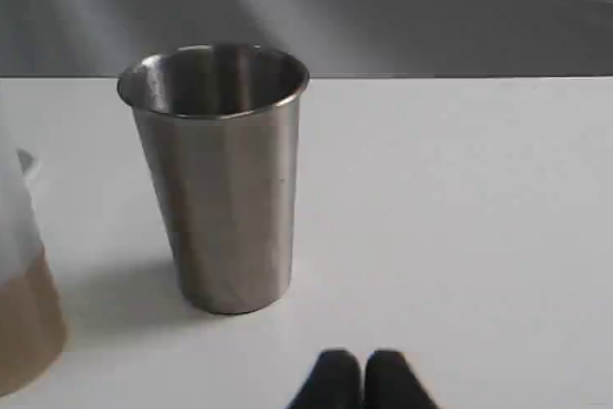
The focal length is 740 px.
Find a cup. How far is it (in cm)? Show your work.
Position in the image: (208, 94)
Opposite edges: (192, 304), (216, 44)
Apparent size = √((216 - 192)² + (304 - 44)²) = 261 px
True size ≈ 13.9 cm
Depth = focal length × true size / apparent size = 740 × 13.9 / 261 = 39.4 cm
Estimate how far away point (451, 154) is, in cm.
56.9
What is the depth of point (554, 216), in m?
0.502
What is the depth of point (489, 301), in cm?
42.2
